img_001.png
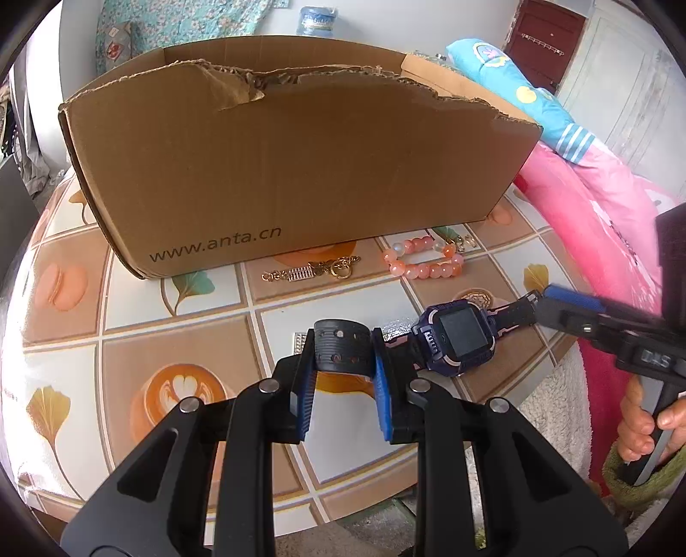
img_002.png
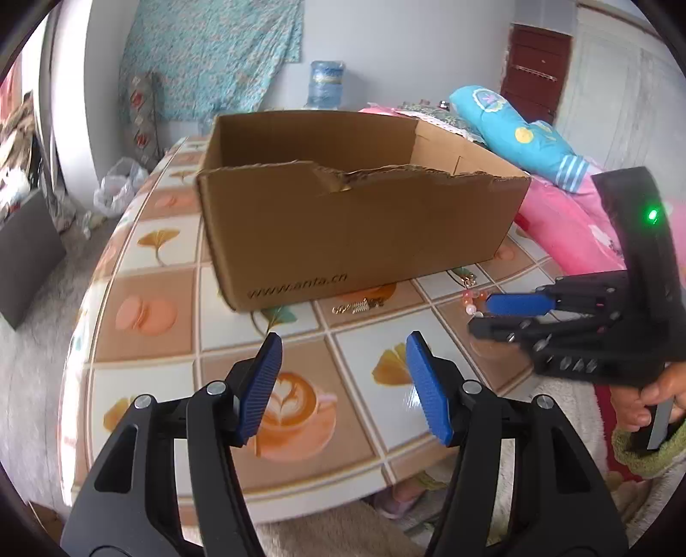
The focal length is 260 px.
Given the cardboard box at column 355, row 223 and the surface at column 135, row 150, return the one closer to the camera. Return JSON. {"estimate": "cardboard box at column 355, row 223"}
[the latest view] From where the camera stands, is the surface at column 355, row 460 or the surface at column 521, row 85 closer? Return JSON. {"estimate": "surface at column 355, row 460"}
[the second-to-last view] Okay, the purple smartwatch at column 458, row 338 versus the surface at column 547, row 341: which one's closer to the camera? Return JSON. {"estimate": "purple smartwatch at column 458, row 338"}
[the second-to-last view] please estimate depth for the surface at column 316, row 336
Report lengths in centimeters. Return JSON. {"estimate_cm": 10.3}
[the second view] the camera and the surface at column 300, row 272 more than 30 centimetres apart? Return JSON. {"estimate": false}
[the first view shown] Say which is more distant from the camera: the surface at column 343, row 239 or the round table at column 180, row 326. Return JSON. {"estimate": "surface at column 343, row 239"}
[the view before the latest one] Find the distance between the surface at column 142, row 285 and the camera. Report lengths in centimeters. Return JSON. {"estimate_cm": 12.5}
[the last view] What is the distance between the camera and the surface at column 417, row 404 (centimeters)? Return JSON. {"estimate_cm": 15.4}
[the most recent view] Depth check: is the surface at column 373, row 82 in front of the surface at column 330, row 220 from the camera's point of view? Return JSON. {"estimate": false}
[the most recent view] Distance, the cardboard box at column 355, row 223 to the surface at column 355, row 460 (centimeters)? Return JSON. {"estimate_cm": 14.9}
